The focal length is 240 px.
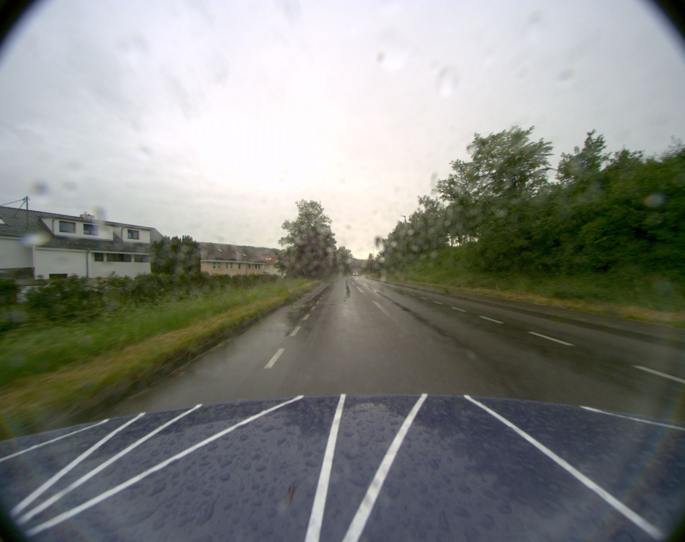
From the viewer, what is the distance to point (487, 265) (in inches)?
553

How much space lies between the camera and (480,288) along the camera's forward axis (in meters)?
14.7

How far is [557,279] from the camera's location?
35.2 ft

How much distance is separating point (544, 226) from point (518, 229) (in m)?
1.34

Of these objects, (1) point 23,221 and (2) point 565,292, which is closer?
(2) point 565,292

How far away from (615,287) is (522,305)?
8.81ft

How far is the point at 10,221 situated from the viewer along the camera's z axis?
72.5 ft

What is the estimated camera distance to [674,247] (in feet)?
22.7

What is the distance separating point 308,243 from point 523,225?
3142 cm

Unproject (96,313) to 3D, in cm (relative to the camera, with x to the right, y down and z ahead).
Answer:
(-817, 132, 794)

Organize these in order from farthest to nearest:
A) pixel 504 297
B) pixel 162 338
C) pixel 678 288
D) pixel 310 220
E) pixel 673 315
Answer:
pixel 310 220
pixel 504 297
pixel 678 288
pixel 673 315
pixel 162 338

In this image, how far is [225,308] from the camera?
816cm

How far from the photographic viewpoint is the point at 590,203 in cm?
955

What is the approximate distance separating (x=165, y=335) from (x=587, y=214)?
15.0m

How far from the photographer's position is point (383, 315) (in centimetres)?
876

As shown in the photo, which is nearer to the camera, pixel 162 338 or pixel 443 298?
pixel 162 338

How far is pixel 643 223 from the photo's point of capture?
7.85 meters

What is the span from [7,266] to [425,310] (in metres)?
34.1

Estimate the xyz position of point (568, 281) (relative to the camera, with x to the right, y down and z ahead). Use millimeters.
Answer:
(9076, 310, 9737)

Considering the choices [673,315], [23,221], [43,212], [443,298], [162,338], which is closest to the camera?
[162,338]

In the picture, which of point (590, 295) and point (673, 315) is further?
point (590, 295)

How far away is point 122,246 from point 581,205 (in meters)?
38.9

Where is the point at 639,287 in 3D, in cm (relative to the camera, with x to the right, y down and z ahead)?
(888, 40, 722)
